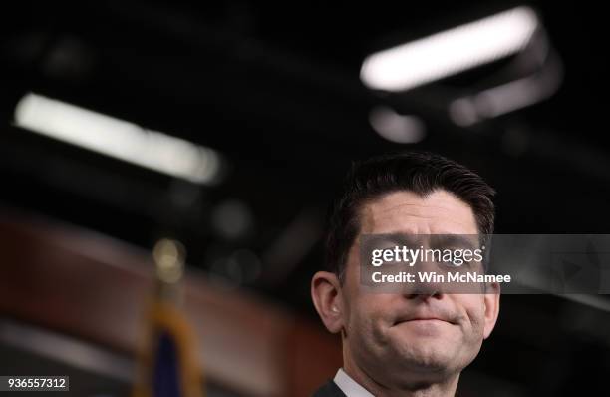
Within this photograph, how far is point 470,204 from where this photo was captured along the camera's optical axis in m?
1.72

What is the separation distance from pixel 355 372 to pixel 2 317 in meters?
3.94

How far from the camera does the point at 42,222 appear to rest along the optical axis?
19.2 ft

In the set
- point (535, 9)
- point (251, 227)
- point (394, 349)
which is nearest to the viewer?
point (394, 349)

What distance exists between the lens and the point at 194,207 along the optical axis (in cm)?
612

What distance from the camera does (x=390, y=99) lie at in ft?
17.1

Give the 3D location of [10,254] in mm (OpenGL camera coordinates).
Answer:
(-943, -180, -5641)

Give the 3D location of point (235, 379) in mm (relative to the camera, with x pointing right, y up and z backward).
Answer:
(-236, -617, -6008)

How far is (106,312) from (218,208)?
2.00 ft

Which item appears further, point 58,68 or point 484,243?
point 58,68

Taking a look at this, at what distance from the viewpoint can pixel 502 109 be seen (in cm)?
560

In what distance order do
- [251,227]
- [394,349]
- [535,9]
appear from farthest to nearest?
1. [251,227]
2. [535,9]
3. [394,349]

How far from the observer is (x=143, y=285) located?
6000mm

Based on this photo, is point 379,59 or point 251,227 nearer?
point 379,59

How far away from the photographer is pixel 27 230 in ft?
18.8

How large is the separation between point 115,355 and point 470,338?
13.8 feet

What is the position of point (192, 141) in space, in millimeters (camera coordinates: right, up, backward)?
(-318, 163, -4996)

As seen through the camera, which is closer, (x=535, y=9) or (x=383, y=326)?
(x=383, y=326)

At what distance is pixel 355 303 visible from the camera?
163 cm

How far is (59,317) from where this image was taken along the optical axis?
223 inches

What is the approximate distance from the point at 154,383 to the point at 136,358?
0.92 metres

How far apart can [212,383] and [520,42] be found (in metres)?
1.73

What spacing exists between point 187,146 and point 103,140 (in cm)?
26
